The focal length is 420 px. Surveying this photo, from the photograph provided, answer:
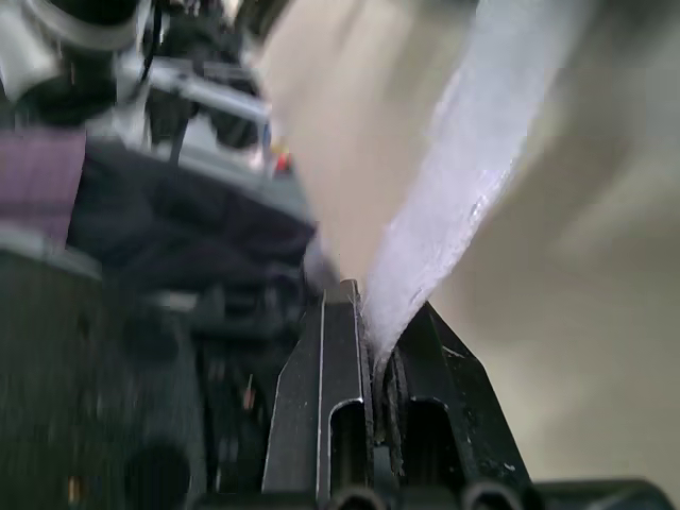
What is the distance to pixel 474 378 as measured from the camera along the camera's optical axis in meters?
0.064

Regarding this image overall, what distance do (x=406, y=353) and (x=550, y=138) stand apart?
0.078 m

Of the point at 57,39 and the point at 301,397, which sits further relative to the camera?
the point at 57,39

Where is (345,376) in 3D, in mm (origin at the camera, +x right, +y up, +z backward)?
(1, -18, -63)

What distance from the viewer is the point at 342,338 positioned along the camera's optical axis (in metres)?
0.068

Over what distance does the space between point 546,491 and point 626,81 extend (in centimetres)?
9.3

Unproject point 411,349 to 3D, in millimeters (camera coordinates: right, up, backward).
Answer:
(11, -15, -66)

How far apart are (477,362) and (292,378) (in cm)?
3.0

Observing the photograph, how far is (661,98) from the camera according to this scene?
0.295 ft

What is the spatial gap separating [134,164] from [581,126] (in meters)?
0.830

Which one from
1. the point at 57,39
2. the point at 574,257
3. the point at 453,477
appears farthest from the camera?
the point at 57,39

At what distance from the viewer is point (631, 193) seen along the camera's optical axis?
3.69 inches

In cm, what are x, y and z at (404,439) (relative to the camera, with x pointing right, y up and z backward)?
(1.0, -2.8, -6.3)

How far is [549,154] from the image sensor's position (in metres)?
0.109

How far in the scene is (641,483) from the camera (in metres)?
0.049

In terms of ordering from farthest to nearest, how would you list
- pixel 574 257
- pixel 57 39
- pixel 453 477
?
1. pixel 57 39
2. pixel 574 257
3. pixel 453 477

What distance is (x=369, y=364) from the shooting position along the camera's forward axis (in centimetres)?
7.0

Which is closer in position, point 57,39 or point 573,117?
point 573,117

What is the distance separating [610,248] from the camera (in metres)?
0.096

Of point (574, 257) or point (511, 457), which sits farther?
point (574, 257)

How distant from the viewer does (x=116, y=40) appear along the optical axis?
0.895ft

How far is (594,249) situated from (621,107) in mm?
34
